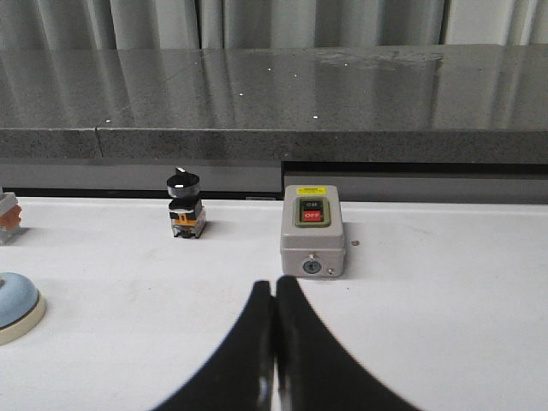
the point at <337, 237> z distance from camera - 37.5 cm.
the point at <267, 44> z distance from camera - 110.6 cm.
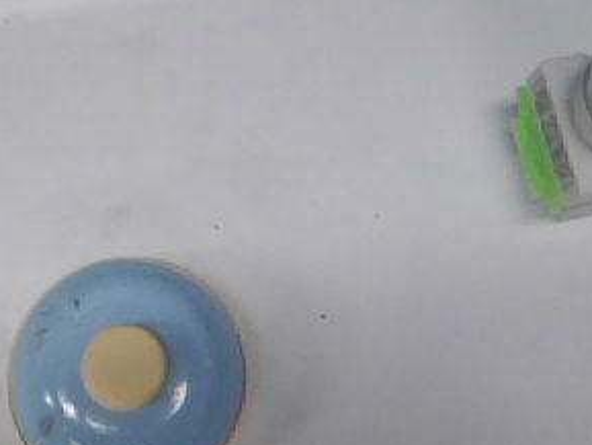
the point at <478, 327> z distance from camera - 29.7 cm.
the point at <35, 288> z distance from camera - 28.2 cm.
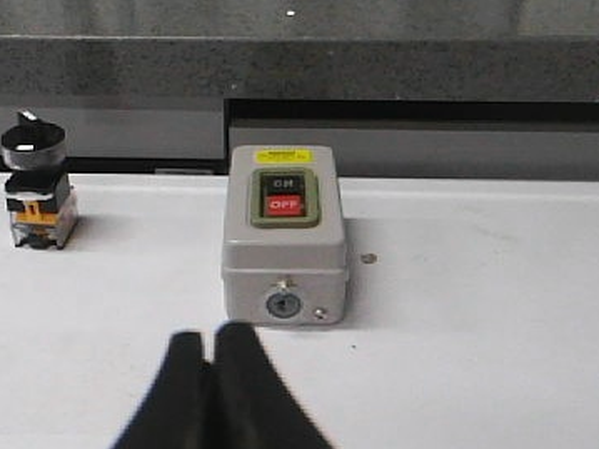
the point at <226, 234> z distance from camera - 38.5 cm.
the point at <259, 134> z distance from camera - 52.7 cm.
